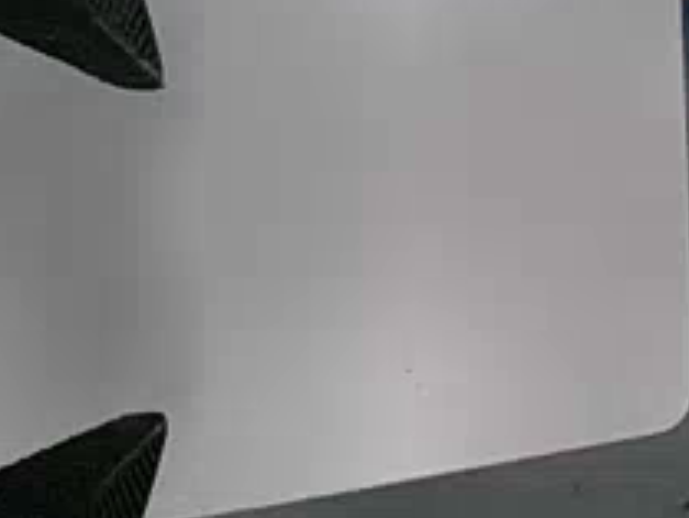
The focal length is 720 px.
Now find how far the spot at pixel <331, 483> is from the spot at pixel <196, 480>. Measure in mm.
approx 58 millimeters
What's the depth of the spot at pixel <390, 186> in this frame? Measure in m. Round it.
It's 0.33 meters away.
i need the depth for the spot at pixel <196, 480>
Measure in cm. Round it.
Its depth is about 27 centimeters.
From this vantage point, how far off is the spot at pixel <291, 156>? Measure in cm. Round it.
Estimated at 30 centimeters.
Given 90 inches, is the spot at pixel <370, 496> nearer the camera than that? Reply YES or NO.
YES.
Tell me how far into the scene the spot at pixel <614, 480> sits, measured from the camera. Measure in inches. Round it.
I'd estimate 64 inches.
